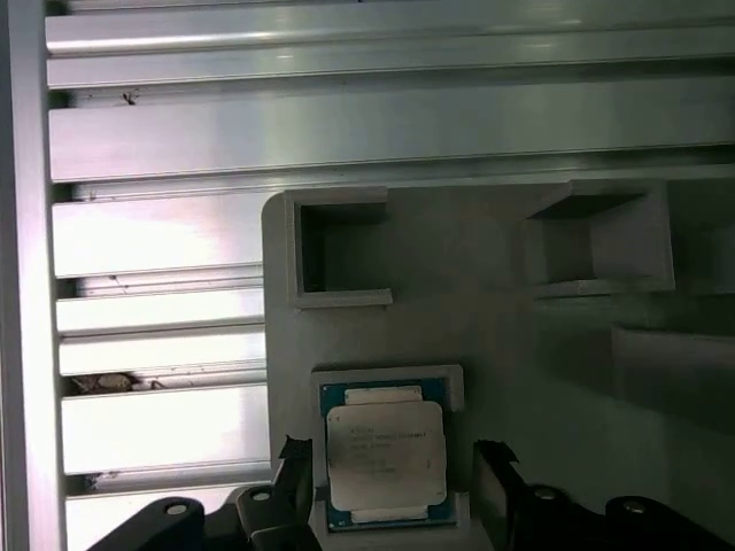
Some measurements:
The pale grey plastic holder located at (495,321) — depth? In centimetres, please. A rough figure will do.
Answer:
18 centimetres
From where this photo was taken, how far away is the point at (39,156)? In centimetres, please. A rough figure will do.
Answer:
19 centimetres
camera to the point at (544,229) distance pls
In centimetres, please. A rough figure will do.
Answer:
19 centimetres
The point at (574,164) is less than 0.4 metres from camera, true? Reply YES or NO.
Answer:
YES
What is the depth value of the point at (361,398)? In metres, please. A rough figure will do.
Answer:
0.17 metres
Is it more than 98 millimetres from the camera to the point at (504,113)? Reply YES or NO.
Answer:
YES
